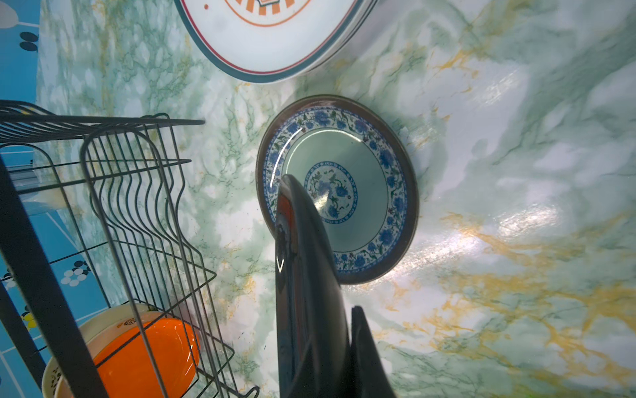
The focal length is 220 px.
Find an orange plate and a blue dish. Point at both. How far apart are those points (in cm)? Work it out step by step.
Orange plate: at (127, 372), depth ≈ 33.0 cm
Blue dish: at (328, 143), depth ≈ 18.9 cm
Gap across the image ≈ 41.9 cm
Depth gap = 33.0 - 18.9 = 14.1 cm
Distance = √(gap across the image² + depth gap²) = √(41.9² + 14.1²) = 44.2 cm
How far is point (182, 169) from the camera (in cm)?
29.5
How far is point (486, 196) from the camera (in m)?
0.150
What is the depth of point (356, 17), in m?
0.119
